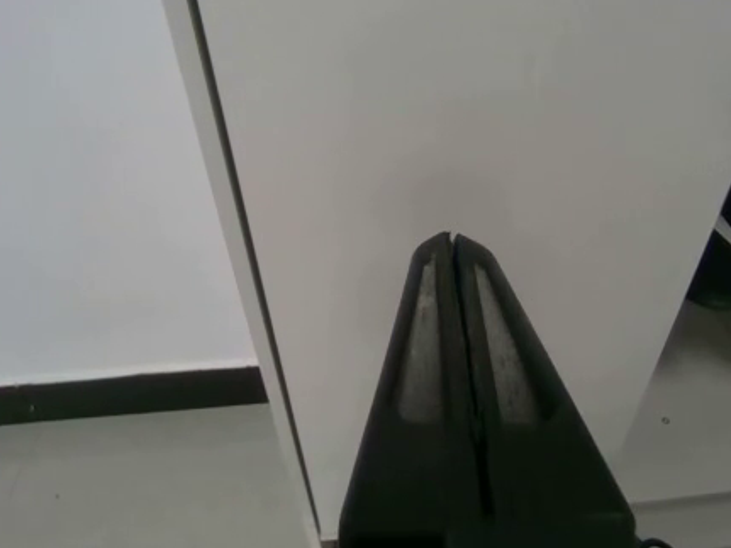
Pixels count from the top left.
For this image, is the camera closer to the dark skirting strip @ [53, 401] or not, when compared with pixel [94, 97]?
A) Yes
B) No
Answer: B
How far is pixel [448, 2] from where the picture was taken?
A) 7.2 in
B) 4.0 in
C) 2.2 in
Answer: A
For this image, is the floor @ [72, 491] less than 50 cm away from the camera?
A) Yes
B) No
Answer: B
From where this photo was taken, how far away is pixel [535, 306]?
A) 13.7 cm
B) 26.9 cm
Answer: B
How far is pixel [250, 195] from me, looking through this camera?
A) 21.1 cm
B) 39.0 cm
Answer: A
